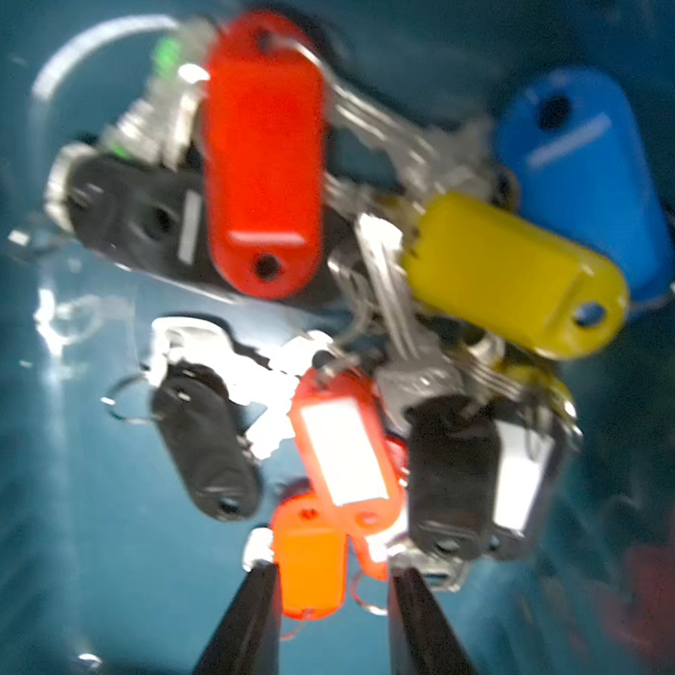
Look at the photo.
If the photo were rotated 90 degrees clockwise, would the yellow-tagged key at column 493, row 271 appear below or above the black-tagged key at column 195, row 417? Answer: Below.
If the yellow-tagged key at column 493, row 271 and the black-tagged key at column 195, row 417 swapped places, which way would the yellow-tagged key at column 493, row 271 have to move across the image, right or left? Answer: Left.
